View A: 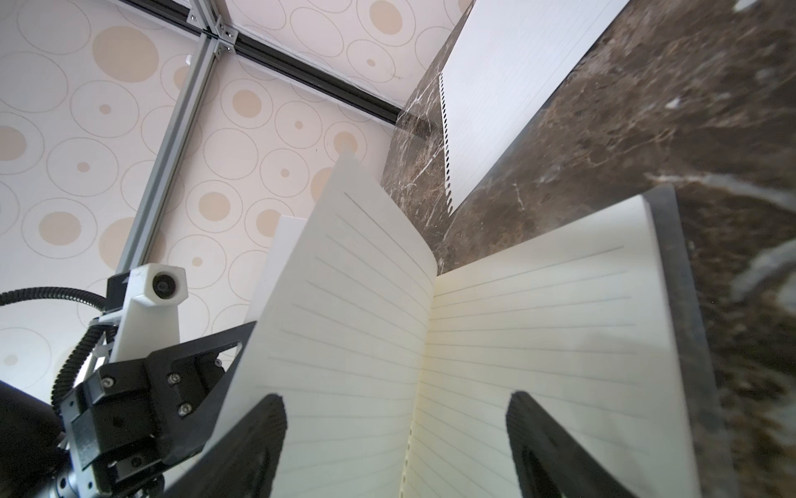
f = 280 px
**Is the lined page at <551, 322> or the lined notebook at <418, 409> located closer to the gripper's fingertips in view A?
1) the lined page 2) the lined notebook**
1) the lined page

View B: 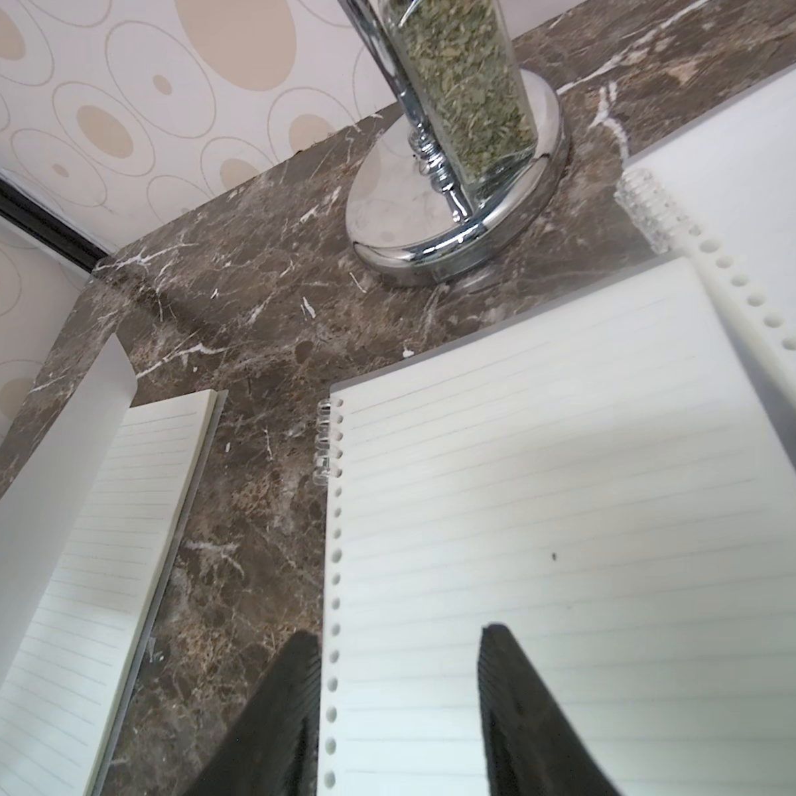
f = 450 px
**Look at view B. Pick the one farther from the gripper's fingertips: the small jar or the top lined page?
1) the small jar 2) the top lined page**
1) the small jar

